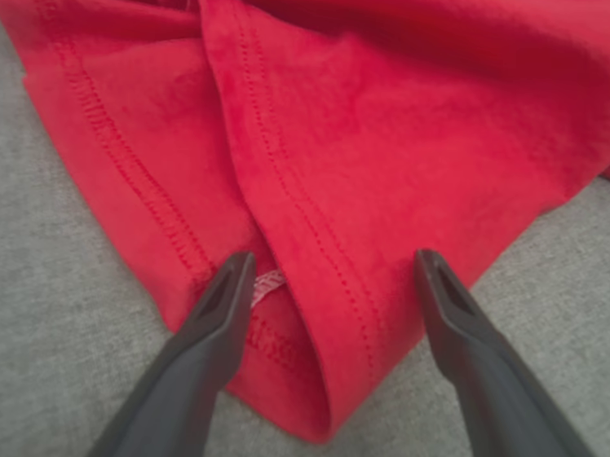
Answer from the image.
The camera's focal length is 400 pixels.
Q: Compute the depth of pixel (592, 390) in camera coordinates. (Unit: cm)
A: About 11.0 cm.
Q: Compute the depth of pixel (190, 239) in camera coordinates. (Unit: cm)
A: About 11.0 cm.
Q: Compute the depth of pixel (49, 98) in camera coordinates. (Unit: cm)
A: About 12.8 cm.
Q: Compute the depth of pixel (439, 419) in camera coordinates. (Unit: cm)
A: About 10.6 cm.
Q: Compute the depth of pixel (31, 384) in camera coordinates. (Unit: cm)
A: About 9.1 cm.
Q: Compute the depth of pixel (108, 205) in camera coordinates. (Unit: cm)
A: About 11.4 cm.
